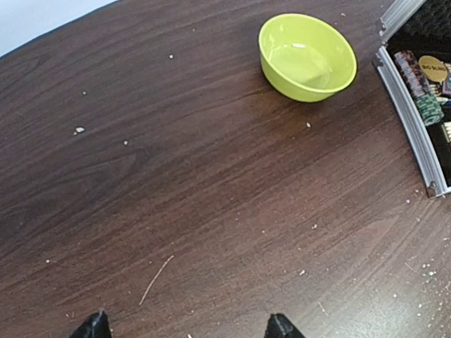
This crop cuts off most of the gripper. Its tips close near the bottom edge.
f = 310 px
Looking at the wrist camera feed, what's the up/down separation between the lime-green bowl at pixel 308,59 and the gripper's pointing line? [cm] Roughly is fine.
up 7

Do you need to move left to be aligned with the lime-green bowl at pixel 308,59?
No

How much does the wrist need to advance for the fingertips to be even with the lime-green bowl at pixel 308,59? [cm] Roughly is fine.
31

